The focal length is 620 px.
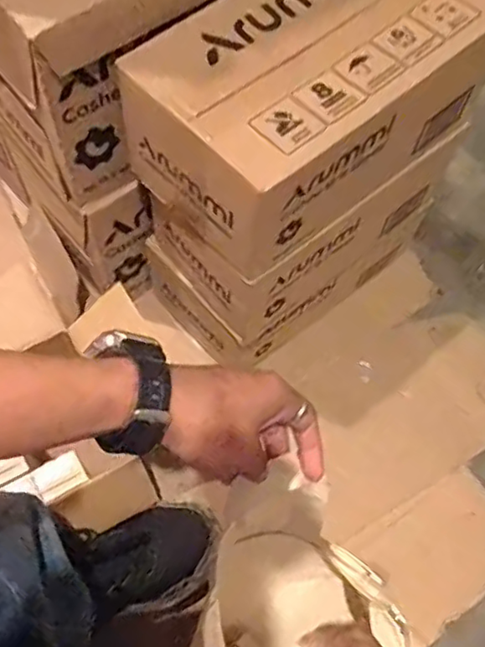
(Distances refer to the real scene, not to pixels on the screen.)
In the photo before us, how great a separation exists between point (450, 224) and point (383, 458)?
1.114 ft

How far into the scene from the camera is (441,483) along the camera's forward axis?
28.65 inches

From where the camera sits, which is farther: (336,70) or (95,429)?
(336,70)

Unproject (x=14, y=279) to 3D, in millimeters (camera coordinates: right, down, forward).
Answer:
(-250, -48, 666)

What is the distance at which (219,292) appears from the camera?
2.052 ft

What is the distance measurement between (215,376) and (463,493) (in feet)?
1.638

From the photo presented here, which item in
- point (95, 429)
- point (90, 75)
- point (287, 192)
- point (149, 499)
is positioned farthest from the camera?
point (149, 499)

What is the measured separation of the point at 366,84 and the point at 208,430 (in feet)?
1.042

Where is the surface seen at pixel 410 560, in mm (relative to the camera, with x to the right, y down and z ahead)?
(187, 266, 686)

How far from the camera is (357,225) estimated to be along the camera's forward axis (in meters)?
0.620

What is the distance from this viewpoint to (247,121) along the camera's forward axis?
46.9cm

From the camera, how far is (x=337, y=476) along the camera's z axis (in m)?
0.728

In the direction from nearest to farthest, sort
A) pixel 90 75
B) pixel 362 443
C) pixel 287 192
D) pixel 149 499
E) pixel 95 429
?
pixel 95 429 < pixel 287 192 < pixel 90 75 < pixel 149 499 < pixel 362 443

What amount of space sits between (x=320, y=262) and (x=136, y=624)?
0.425m

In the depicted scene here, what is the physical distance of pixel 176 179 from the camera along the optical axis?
20.86 inches

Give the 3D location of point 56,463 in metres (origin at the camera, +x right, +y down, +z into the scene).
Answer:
(-0.185, 0.139, 0.592)

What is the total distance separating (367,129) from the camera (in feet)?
1.608

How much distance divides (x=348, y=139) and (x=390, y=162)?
0.104 metres

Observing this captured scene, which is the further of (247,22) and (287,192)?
(247,22)

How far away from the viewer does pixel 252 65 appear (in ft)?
1.637

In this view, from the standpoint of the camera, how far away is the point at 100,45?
0.496 metres

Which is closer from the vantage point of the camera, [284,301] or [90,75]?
[90,75]

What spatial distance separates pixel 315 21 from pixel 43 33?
0.217 metres
